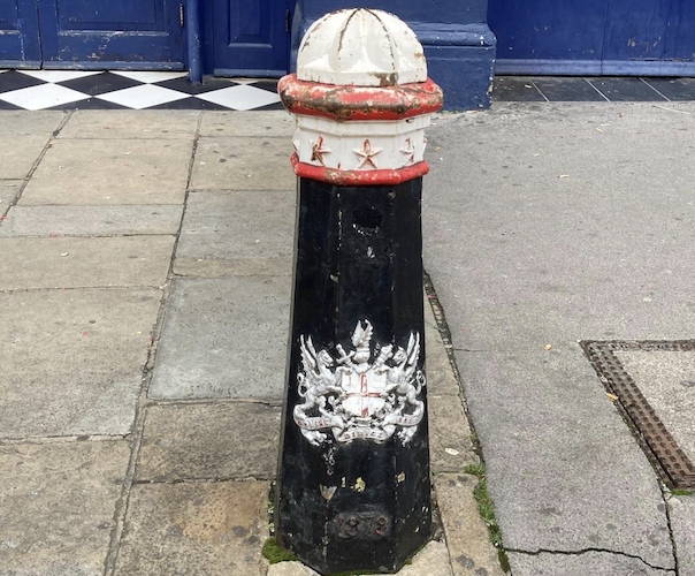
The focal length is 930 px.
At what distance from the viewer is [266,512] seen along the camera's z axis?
272 cm

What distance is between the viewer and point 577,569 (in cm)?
255

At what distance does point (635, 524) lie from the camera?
2.73 m

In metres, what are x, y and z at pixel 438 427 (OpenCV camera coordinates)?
(0.31, 0.47, 3.15)

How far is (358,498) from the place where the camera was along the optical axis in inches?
96.1

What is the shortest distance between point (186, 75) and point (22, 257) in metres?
3.66

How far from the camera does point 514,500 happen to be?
282 cm

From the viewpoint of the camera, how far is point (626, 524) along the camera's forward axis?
2.73 metres

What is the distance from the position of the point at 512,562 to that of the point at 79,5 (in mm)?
6368

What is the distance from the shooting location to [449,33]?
666 centimetres

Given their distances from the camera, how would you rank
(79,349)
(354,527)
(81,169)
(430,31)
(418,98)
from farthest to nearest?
(430,31), (81,169), (79,349), (354,527), (418,98)

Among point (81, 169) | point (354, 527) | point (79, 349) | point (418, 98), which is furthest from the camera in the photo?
point (81, 169)

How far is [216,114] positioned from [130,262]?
8.64ft

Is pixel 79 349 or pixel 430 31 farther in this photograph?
pixel 430 31

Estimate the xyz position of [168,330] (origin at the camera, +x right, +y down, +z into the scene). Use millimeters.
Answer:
(-729, 171, 3779)

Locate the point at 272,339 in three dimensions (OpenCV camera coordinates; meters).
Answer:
(-0.30, 0.21, 3.73)

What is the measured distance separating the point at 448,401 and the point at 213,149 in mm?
3287

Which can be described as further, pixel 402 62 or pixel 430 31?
pixel 430 31

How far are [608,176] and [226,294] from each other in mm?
2810

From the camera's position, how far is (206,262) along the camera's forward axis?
4.43 m

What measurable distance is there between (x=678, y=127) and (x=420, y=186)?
504 centimetres

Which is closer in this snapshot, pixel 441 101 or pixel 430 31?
pixel 441 101

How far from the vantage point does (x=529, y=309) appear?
160 inches
